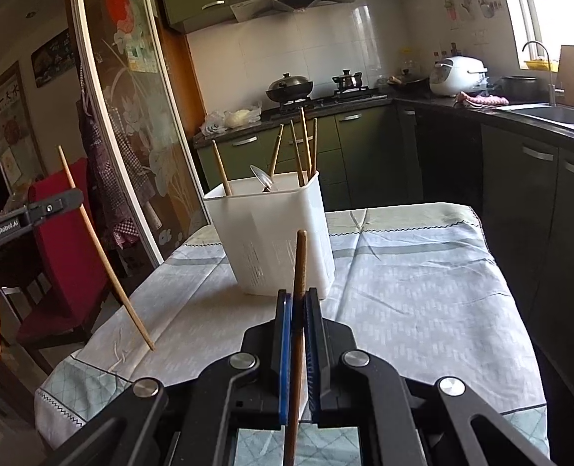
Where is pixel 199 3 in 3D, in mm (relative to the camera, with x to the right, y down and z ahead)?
(-565, -1457, 1501)

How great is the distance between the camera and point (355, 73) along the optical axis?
192.2 cm

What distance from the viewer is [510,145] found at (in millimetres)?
769

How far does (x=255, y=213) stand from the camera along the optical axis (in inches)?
13.98

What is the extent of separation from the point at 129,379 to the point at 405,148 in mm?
1849

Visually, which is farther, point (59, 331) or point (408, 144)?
point (408, 144)

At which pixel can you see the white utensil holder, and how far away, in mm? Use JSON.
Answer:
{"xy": [270, 237], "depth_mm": 366}

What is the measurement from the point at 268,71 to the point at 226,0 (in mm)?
663

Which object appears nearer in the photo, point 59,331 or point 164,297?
point 164,297

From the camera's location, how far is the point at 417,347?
284 millimetres

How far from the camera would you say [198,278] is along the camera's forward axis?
521 mm

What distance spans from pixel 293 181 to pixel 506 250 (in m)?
0.990

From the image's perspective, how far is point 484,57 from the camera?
1.301 meters

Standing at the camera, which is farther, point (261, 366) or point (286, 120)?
point (286, 120)

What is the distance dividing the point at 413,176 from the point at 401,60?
102.7 cm

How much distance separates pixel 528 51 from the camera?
3.228 ft

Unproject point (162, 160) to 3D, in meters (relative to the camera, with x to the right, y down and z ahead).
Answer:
(-0.594, -0.342, 1.357)

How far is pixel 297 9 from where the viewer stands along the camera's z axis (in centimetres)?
172.2
